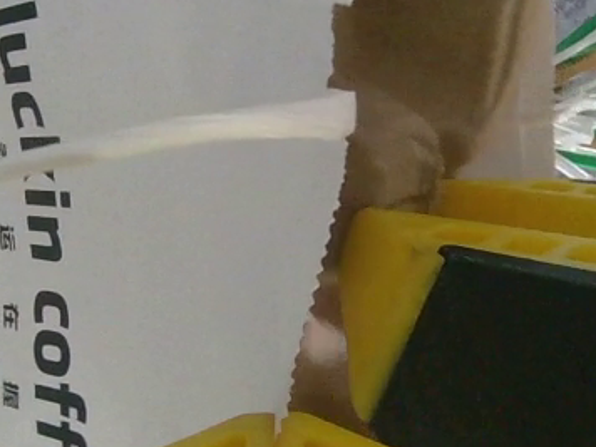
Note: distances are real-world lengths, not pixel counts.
Can you estimate how far the spot at (516, 417) is from the spot at (580, 228)? Reply in plain English. -> Best guess: 5.9 cm.
Find the depth of the spot at (215, 444). Reply in plain English. -> Approximately 8.0 cm.
depth of the spot at (424, 231)
Reply in plain English. -> I'd say 11.7 cm.
Which has the lower depth value, the spot at (580, 228) or the spot at (466, 268)? Reply in plain English. -> The spot at (466, 268), by the look of it.
farther from camera: the spot at (405, 218) or the spot at (516, 417)? Reply in plain English. -> The spot at (405, 218) is further away.
I'd like to know the distance between the spot at (215, 444) and the spot at (466, 268). Reply in plain English. -> Roughly 4.6 cm in a straight line.
